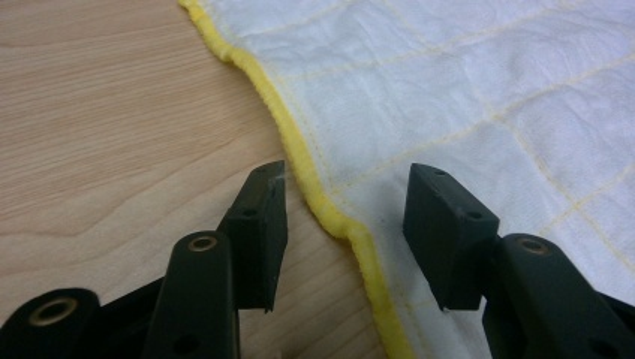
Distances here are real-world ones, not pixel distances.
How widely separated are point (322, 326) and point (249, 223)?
44 mm

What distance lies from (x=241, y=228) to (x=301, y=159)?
1.91 inches

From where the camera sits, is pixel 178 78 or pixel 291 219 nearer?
pixel 291 219

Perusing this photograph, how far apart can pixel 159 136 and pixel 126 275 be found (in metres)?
0.05

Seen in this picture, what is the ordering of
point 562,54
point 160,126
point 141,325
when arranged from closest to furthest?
point 141,325
point 160,126
point 562,54

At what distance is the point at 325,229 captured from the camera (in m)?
0.11

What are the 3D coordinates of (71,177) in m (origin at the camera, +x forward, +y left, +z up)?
(0.115, 0.088, 0.001)

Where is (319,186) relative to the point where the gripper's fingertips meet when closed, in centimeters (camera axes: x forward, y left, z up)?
(0.1, 0.9, 0.5)

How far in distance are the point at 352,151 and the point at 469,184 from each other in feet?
0.15

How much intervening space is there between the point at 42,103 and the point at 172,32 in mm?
64

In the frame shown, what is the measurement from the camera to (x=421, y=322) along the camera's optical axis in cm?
9.5

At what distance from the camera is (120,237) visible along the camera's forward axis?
4.12 inches

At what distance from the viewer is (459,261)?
71 mm

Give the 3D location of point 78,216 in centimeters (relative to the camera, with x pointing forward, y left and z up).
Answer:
(10.8, 8.0, -1.2)

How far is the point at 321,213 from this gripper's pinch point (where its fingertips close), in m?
0.01

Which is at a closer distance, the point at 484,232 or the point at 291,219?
the point at 484,232

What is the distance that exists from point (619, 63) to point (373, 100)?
12.4 centimetres

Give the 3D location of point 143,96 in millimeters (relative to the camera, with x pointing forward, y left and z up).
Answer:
(135, 73, 35)

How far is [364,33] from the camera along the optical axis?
0.527 feet

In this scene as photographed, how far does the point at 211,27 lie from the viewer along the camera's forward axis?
0.516 feet

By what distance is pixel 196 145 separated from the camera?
0.406 ft

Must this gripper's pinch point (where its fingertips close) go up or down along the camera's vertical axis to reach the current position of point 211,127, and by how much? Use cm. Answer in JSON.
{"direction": "up", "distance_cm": 2.8}

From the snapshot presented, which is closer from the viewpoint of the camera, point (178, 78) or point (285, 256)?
point (285, 256)

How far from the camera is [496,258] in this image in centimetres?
6.7

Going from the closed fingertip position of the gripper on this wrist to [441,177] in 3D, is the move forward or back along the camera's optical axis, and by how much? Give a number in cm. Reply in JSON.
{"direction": "back", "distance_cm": 2.7}

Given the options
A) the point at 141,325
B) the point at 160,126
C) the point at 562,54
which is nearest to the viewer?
the point at 141,325

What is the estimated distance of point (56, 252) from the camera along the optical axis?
0.10m
